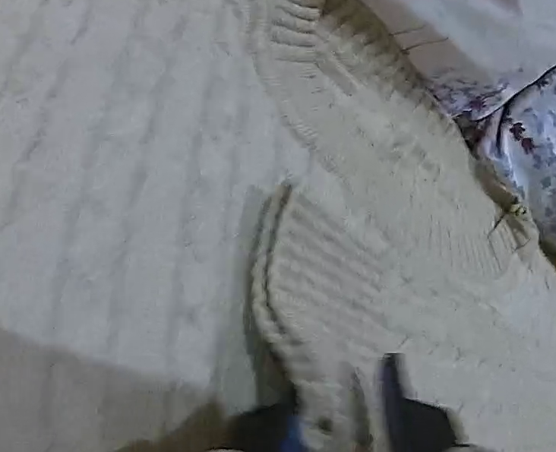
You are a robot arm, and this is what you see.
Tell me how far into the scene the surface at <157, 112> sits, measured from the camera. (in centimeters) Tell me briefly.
Roughly 12.6 centimeters.

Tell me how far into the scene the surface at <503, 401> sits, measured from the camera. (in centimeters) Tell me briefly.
20.1 centimeters.

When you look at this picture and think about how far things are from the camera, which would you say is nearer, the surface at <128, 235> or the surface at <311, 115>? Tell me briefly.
The surface at <128, 235> is in front.

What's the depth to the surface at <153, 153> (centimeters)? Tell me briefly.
Maybe 12.1 centimeters.

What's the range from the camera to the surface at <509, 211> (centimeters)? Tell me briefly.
Maybe 26.1 centimeters.

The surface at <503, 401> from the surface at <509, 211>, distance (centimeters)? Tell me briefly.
About 11.8 centimeters, straight-line.

